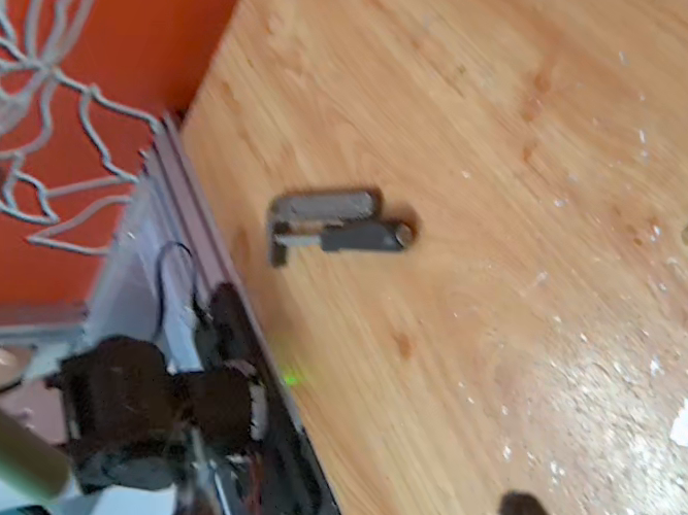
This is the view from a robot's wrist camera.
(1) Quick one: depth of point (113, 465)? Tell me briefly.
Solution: I'd estimate 18.4 in.
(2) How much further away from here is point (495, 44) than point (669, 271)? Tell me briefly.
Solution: 2.9 in more distance.
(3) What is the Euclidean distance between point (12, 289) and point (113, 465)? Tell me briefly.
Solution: My estimate is 16.9 in.
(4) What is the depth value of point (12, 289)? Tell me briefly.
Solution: Maybe 32.2 in.
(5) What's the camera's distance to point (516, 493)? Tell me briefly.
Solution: Depth: 15.2 in.
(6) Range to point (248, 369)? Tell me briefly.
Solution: 22.5 in.
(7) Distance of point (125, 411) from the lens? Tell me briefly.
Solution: Point (125, 411) sits about 18.7 in away.
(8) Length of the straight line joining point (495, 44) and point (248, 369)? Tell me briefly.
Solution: Roughly 12.3 in.
